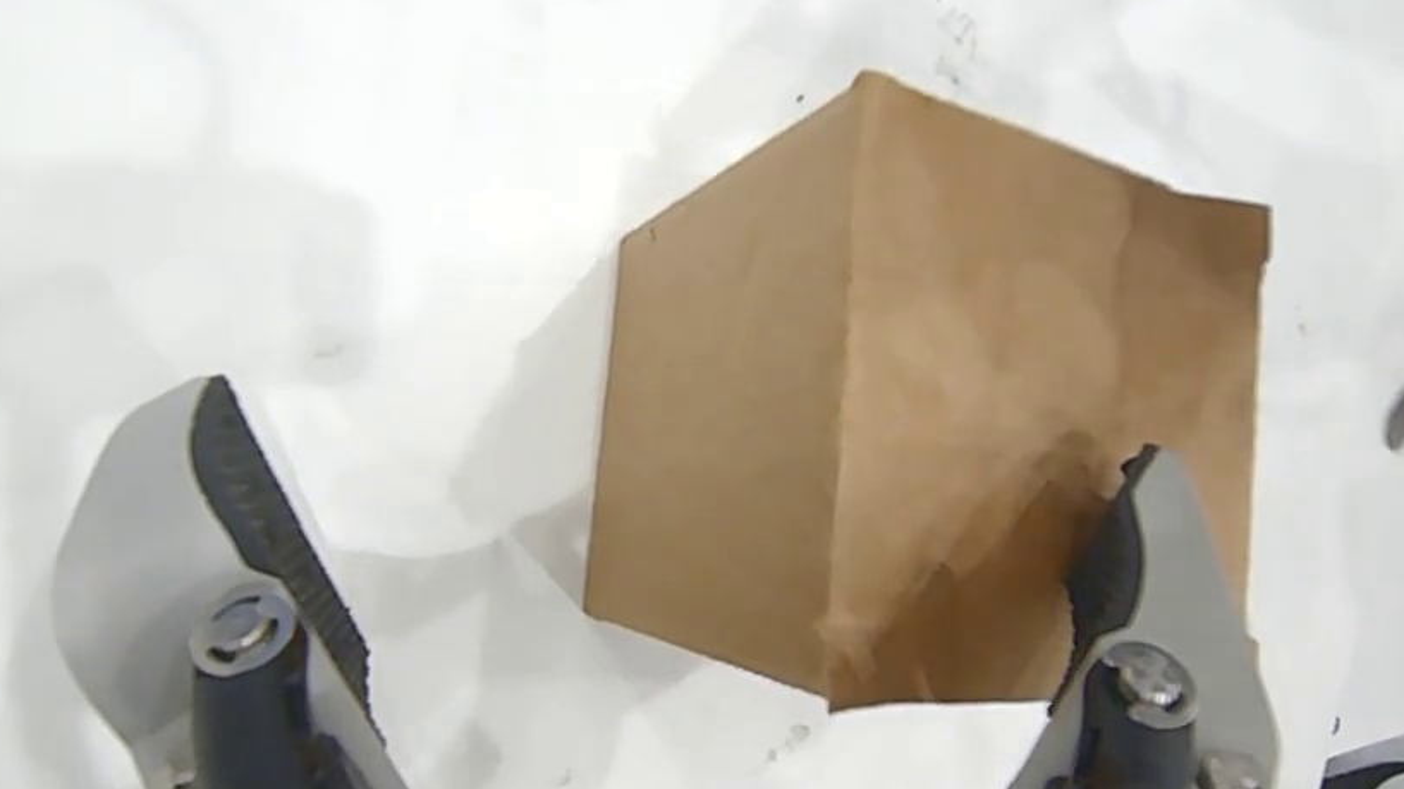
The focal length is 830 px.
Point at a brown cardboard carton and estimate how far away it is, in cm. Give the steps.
Position in the image: (896, 354)
Endpoints: (903, 700), (964, 110)
Apparent span = sqrt((964 - 903)^2 + (700 - 110)^2) = 593 px
Actual span ≈ 7.7 cm
Depth = focal length * actual span / apparent span = 830 * 7.7 / 593 = 10.8 cm
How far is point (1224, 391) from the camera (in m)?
0.13
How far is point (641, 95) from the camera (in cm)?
18.0
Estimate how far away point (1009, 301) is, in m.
0.11
